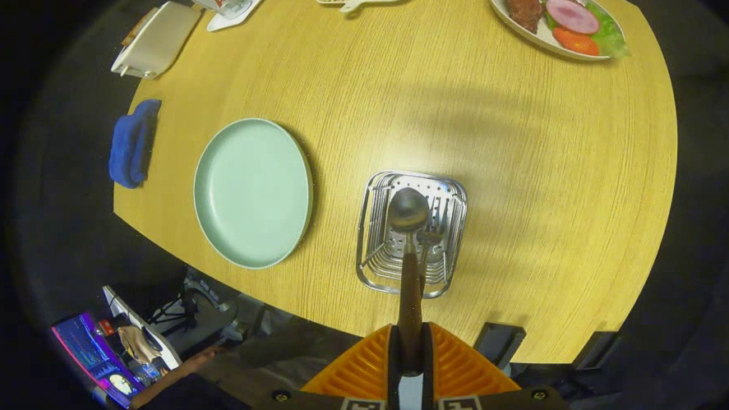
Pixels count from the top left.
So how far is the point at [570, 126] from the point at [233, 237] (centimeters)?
It comes to 47.0 cm.
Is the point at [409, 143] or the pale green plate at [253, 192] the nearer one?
The point at [409, 143], by the look of it.
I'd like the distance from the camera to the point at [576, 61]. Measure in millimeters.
It's roughly 209 mm from the lens.
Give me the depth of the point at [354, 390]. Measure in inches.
Its depth is about 2.9 in.
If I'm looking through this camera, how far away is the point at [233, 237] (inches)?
It's 14.4 in away.
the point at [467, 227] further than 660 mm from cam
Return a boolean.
False
